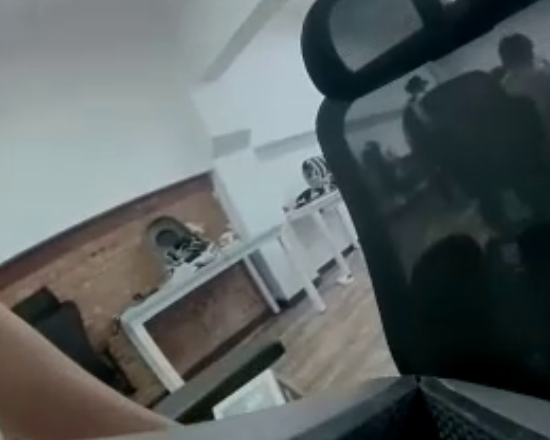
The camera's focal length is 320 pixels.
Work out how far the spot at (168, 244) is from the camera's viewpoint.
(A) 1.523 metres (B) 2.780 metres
(B) 2.780 metres
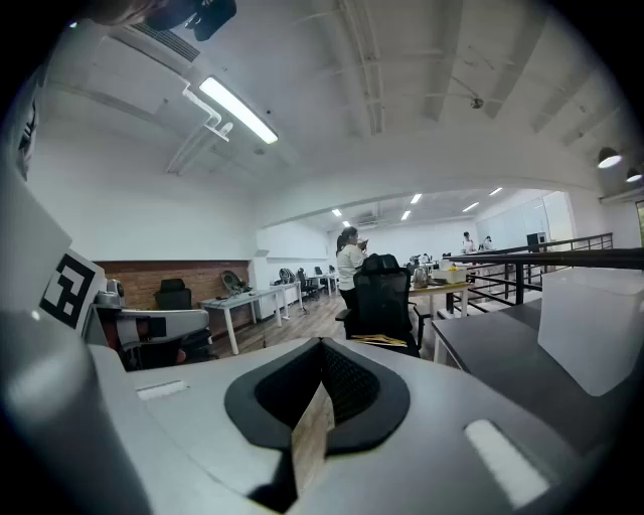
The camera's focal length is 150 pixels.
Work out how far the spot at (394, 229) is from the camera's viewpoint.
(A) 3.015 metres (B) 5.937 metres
(B) 5.937 metres
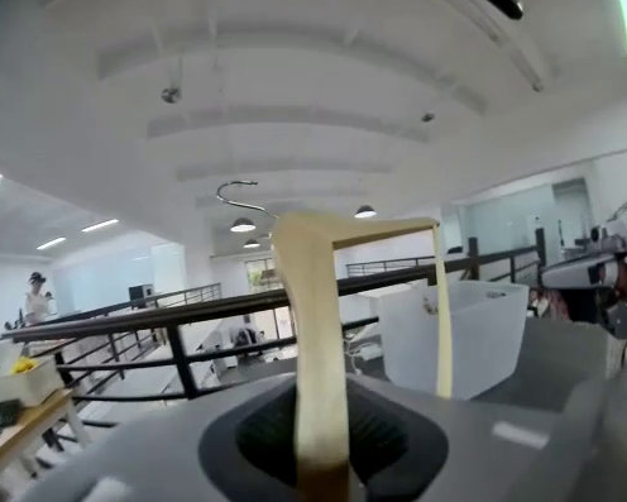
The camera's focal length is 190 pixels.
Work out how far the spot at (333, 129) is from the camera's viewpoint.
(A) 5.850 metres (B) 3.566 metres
(B) 3.566 metres
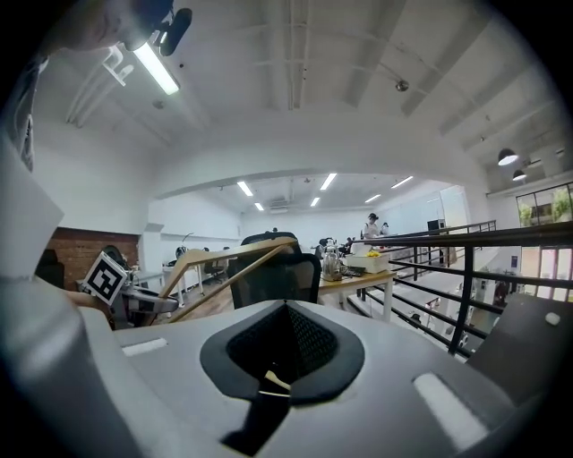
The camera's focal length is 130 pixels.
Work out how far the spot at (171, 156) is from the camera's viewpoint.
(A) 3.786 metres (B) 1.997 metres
(B) 1.997 metres
